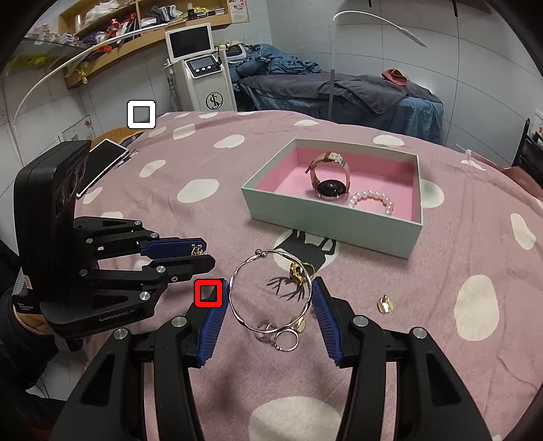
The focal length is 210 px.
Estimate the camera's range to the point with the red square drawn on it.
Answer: About 7.5 inches
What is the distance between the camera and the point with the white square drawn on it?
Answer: About 54.1 inches
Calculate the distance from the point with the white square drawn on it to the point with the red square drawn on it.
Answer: About 76.1 inches
